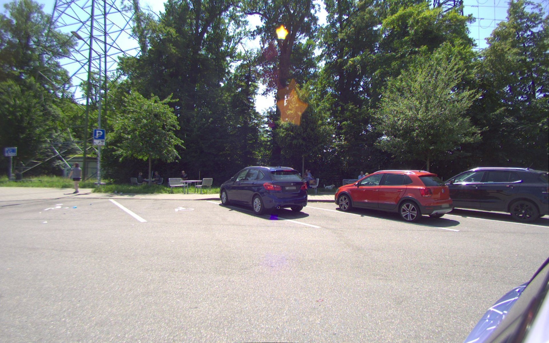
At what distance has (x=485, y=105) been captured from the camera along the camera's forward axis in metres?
21.3

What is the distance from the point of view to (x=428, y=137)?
54.2 feet

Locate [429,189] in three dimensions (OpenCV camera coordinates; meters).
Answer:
(4.48, 0.59, 8.03)

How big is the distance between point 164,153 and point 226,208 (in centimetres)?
995

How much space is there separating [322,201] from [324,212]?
297 centimetres

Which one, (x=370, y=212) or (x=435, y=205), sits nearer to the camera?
(x=435, y=205)

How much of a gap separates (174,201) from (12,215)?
529cm

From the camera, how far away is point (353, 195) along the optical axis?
10.0 meters

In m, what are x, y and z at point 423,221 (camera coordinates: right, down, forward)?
(4.40, 1.49, 8.21)

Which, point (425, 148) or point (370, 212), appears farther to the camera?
point (425, 148)

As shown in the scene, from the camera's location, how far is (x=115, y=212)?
9299 millimetres

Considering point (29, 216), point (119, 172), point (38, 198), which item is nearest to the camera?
point (29, 216)

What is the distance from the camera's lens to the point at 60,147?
39.3 m

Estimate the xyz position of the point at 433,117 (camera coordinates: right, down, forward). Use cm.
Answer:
(930, -279, 1624)

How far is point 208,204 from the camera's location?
11547 millimetres

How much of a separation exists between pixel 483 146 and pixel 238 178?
19.2 metres

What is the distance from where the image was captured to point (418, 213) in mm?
8138

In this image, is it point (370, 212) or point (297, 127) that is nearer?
point (370, 212)

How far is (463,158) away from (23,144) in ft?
122

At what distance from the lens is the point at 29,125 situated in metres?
28.4

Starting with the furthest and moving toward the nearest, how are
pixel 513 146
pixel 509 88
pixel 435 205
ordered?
1. pixel 509 88
2. pixel 513 146
3. pixel 435 205

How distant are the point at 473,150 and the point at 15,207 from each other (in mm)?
25391

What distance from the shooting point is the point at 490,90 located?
67.9 feet
